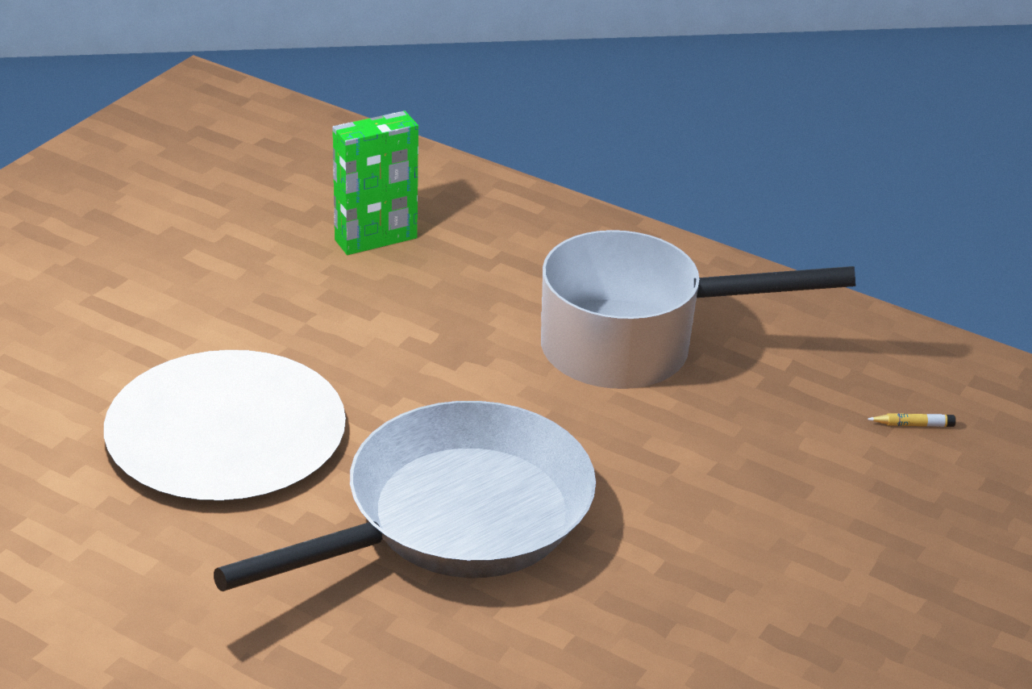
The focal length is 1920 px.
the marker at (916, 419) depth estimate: 203 cm.
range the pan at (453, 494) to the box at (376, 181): 46 cm.
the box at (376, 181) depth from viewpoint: 221 cm.
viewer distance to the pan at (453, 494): 191 cm.
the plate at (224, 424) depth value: 198 cm.
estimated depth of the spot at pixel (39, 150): 242 cm.
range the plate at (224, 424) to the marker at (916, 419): 73 cm.
